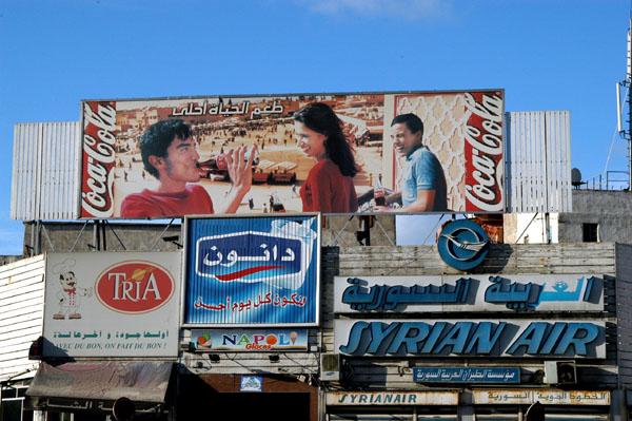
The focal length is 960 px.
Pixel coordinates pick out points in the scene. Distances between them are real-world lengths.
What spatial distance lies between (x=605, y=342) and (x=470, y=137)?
775 cm

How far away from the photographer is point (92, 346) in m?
29.8

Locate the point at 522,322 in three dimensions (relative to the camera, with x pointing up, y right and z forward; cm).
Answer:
(-325, 602, 2788)

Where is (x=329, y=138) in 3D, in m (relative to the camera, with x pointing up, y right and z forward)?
(2.33, 0.43, 31.16)

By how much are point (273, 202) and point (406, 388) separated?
735 centimetres

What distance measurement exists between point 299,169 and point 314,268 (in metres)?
3.65

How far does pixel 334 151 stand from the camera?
3108 cm

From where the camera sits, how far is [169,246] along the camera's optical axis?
1855 inches

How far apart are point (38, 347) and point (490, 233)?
18.8 m

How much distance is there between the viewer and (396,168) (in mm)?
30797

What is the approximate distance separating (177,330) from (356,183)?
734cm

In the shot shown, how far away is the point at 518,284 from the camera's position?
2809 centimetres

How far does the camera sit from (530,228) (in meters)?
45.6

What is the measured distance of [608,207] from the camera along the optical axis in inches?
1745

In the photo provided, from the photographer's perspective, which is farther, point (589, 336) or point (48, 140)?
point (48, 140)

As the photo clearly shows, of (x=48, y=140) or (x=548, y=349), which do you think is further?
(x=48, y=140)

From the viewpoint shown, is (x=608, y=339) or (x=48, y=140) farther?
(x=48, y=140)

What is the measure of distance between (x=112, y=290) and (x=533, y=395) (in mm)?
13207

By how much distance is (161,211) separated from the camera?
3152cm

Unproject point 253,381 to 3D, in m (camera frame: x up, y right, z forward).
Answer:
(-5.11, -1.88, 28.67)

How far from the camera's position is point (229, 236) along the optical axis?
29891 millimetres
